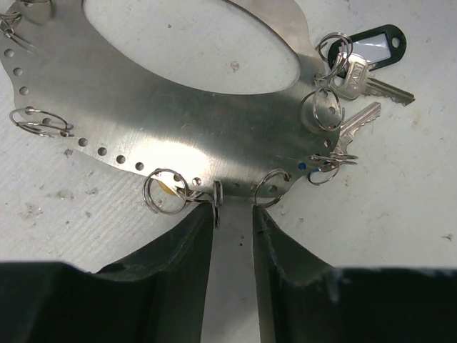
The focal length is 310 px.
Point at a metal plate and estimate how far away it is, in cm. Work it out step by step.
Pixel: (216, 136)
Edge pixels: (15, 98), (310, 98)
Size in pixels = 310 − 15 = 295 px
Physical size ≈ 14.7 cm
Distance = focal length × physical size / size in pixels = 310 × 14.7 / 295 = 15.4 cm
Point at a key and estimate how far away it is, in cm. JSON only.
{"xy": [360, 83], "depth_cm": 17.1}
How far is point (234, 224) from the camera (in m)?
0.160
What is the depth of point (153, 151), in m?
0.154
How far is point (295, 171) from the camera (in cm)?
16.4
